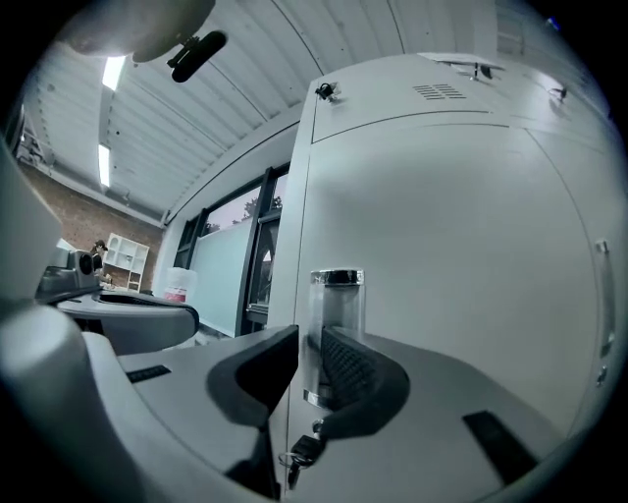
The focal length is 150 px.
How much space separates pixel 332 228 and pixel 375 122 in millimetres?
154

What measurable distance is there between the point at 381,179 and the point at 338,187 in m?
0.04

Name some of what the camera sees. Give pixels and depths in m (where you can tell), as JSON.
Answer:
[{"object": "handle", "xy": [335, 296], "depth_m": 0.108}, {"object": "locker door", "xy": [451, 256]}]

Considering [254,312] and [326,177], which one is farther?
[254,312]

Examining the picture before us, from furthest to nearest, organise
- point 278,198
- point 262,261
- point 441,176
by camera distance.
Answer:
point 278,198 > point 262,261 > point 441,176

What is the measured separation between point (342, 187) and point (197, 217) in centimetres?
343.0

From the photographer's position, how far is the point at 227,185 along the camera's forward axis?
69.74 inches

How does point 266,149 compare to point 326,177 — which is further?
point 266,149

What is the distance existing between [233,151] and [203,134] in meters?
0.44

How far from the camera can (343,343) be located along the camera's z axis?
0.265ft

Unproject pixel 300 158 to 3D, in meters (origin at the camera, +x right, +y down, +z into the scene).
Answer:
(-0.015, -0.127, 0.178)

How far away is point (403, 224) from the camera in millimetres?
97

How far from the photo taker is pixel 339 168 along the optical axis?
0.463 ft

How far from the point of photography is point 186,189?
6.894 feet

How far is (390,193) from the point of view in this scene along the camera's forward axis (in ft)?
0.35

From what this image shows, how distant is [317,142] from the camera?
17.4 cm

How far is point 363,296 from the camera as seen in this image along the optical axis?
0.10 m

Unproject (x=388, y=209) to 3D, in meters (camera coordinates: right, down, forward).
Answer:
(0.059, -0.034, 0.105)
